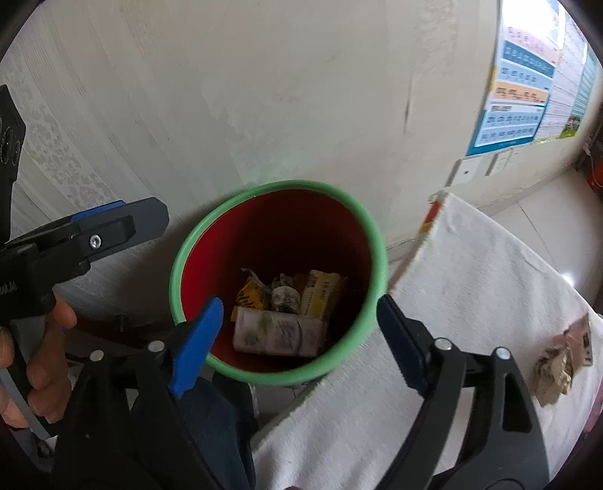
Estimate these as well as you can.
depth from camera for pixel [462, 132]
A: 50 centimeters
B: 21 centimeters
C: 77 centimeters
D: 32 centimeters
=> D
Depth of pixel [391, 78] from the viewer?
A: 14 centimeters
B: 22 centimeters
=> B
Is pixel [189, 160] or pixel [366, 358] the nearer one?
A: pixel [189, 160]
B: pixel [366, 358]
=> B
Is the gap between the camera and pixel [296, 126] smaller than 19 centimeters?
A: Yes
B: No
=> B
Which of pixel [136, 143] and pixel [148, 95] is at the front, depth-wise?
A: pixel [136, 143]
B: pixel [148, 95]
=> B
